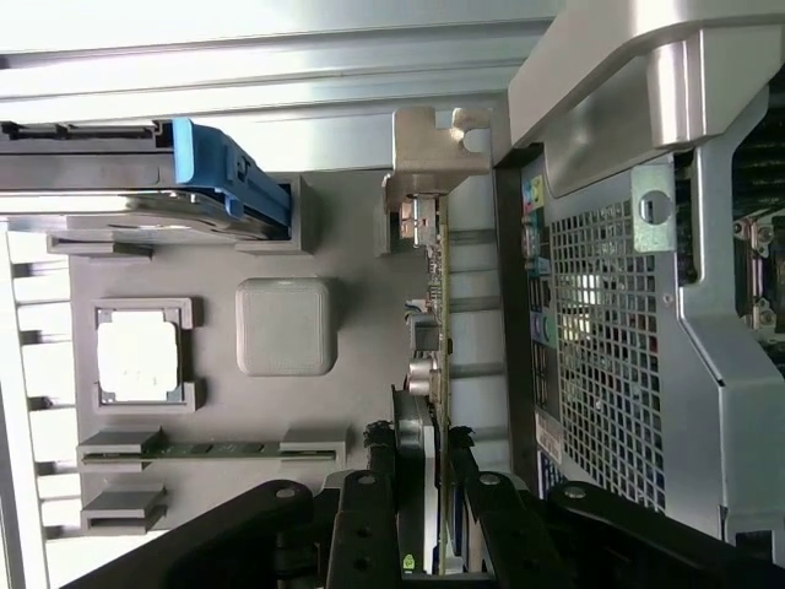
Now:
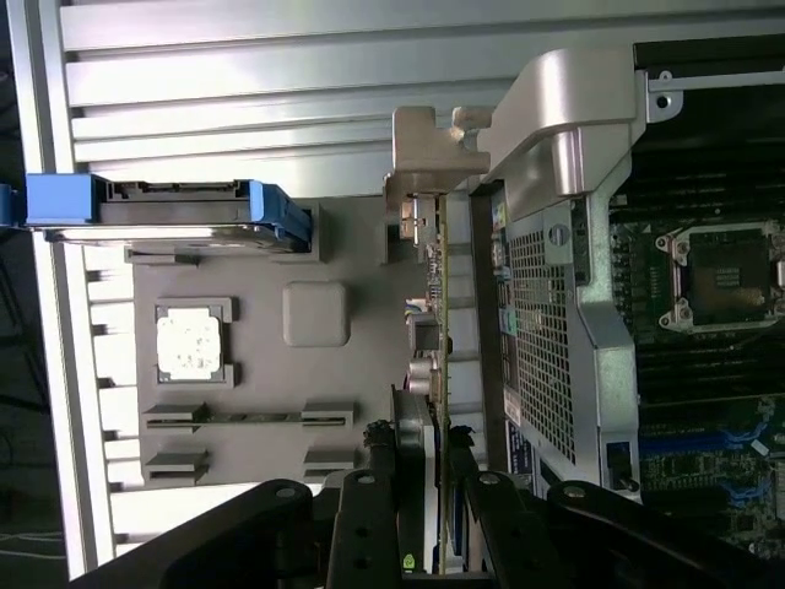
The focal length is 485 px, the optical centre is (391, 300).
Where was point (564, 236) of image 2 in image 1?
[664, 209]
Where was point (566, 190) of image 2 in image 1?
[670, 137]
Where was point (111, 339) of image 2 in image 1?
[43, 349]
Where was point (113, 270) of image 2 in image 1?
[47, 263]
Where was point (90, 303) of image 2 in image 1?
[17, 304]
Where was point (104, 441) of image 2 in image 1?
[38, 475]
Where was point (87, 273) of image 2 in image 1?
[13, 266]
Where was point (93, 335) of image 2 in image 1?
[22, 344]
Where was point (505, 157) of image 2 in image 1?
[559, 102]
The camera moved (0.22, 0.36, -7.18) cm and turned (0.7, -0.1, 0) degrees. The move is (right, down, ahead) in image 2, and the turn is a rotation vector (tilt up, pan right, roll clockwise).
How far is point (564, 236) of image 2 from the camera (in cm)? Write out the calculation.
Match in image 1: (664, 209)
Lens distortion: small
With the camera's turn undone = (664, 209) rotated by (-0.7, 0.1, 0) degrees = (665, 215)
Shift in x = 665 - 564 = 101 px
Pixels from centre = 665 - 391 = 274 px
Depth = (focal length * move right - pixels from centre * move ahead) / shift = (485 * 0.22 - 274 * (-7.18)) / 101 = (106.7 - (-1967.32)) / 101 = 2074.02 / 101 = 20.5 cm
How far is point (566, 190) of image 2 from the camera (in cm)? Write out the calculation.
Match in image 1: (670, 137)
Lens distortion: small
With the camera's turn undone = (670, 137) rotated by (-0.7, 0.1, 0) degrees = (670, 143)
Shift in x = 670 - 566 = 104 px
Pixels from centre = 670 - 391 = 279 px
Depth = (focal length * move right - pixels from centre * move ahead) / shift = (485 * 0.22 - 279 * (-7.18)) / 104 = (106.7 - (-2003.22)) / 104 = 2109.92 / 104 = 20.3 cm
